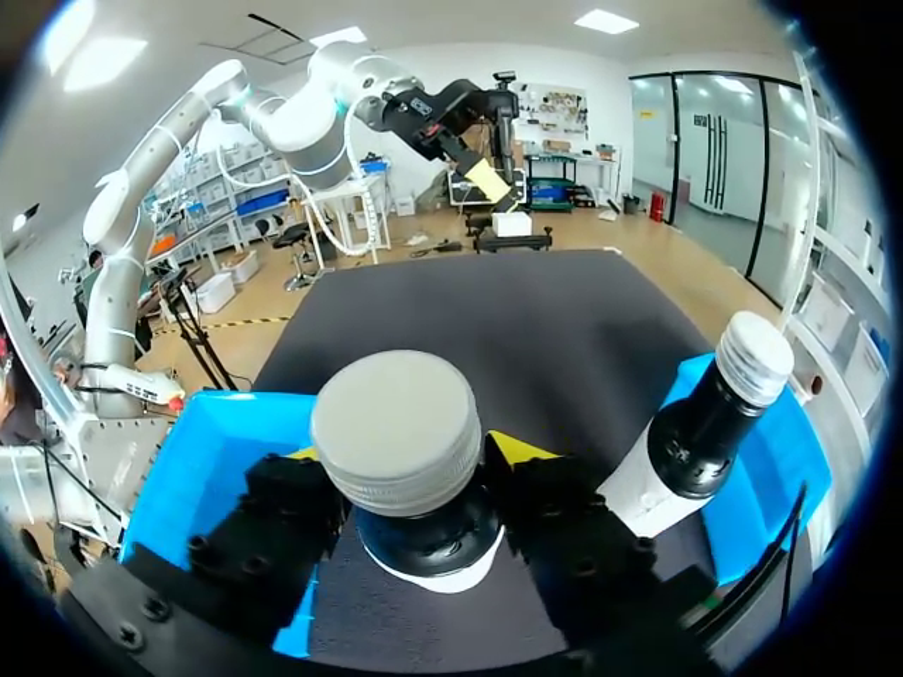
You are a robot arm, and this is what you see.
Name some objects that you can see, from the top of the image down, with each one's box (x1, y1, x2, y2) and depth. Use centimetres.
tool pegboard: [511, 82, 590, 141]; 310.4 cm
white box: [261, 162, 284, 179]; 312.1 cm
blue plastic bin: [236, 189, 289, 216]; 333.7 cm
red fire extinguisher: [649, 192, 666, 223]; 304.7 cm
white box: [395, 197, 416, 216]; 369.7 cm
white box: [492, 212, 532, 237]; 227.3 cm
black stool: [272, 224, 315, 292]; 218.6 cm
white box: [224, 250, 260, 283]; 262.2 cm
white box: [196, 272, 236, 315]; 216.8 cm

